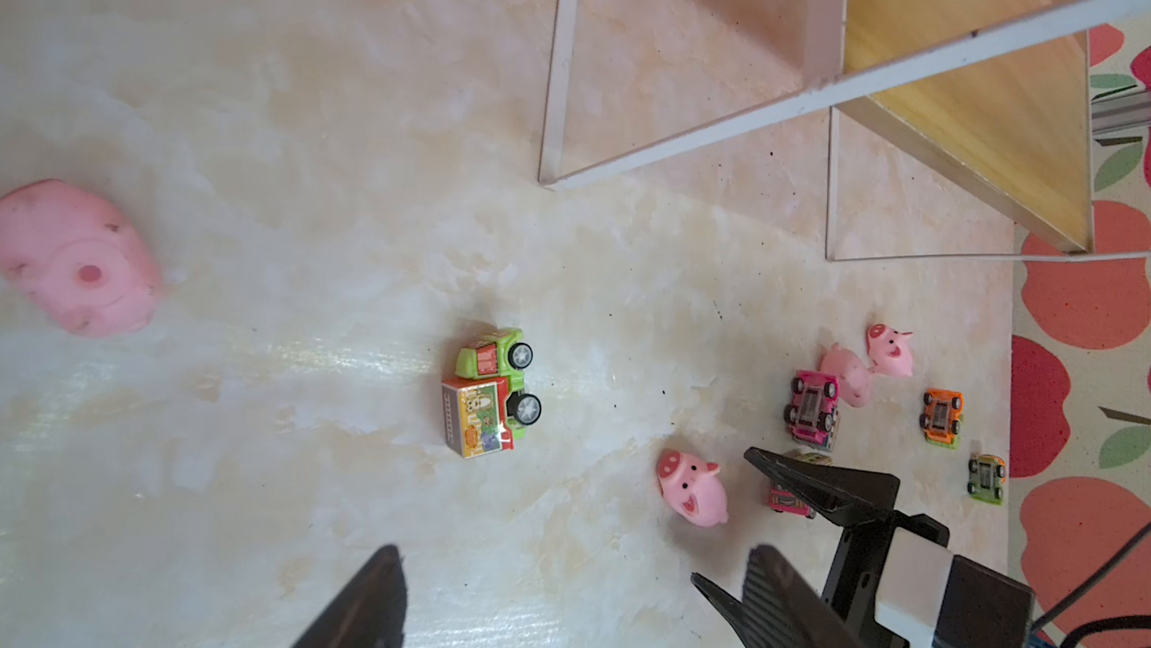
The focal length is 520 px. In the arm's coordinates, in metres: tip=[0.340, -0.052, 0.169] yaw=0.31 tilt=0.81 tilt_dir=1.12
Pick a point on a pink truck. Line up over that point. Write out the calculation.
Pink truck: pixel (811, 407)
Where the gripper would land: (364, 426)
Offset right in the picture ≈ 0.312 m
Offset up in the picture ≈ -0.020 m (measured in the arm's xy plane; from this camera angle, the point appears above the landing spot)
Picture right, in the arm's axes = (cos(yaw), sin(yaw)) = (cos(0.31), sin(0.31)) = (0.952, 0.305)
Picture up, in the arm's axes = (-sin(yaw), cos(yaw)) = (-0.305, 0.952)
Move = offset right × picture right + offset up × picture up = 0.312 × (0.952, 0.305) + (-0.020) × (-0.305, 0.952) = (0.303, 0.076) m
Target = tip + move = (0.340, -0.052) + (0.303, 0.076) = (0.643, 0.024) m
Distance to move = √(0.303² + 0.076²) = 0.312 m
Lined up already (within 0.02 m)? 0.312 ≥ 0.02, so no
